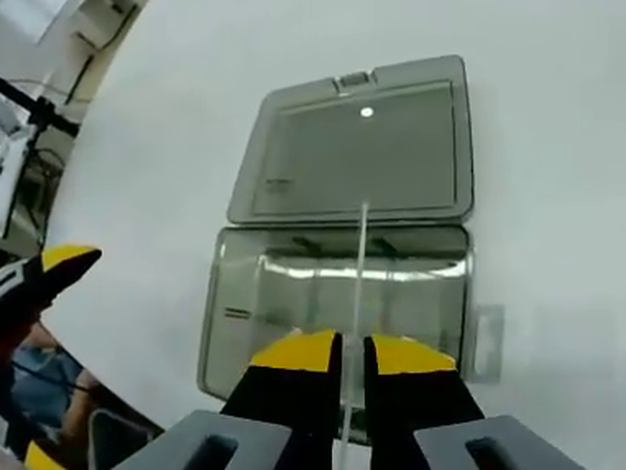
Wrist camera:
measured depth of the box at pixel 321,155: 23.5 cm
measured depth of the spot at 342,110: 23.8 cm
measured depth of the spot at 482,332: 17.6 cm
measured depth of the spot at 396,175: 20.2 cm
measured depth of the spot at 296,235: 22.1 cm
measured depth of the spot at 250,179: 25.3 cm
